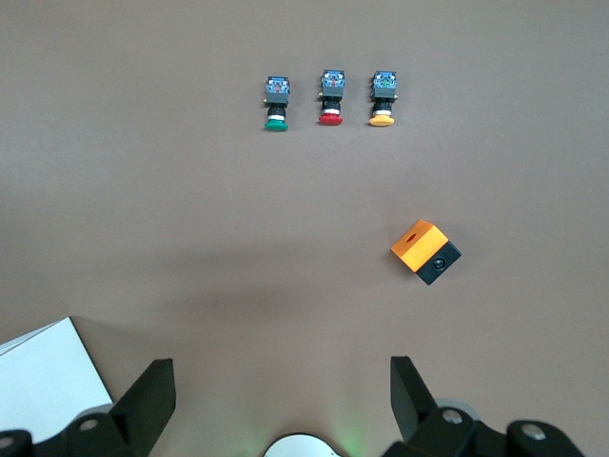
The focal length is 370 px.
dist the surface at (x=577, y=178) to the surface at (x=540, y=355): 32.2 cm
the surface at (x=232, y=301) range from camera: 65.6 cm
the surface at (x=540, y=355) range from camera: 66.6 cm
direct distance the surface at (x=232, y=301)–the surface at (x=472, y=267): 42.7 cm
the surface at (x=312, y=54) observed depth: 59.1 cm
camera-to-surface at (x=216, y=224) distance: 63.5 cm
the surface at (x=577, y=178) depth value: 61.5 cm
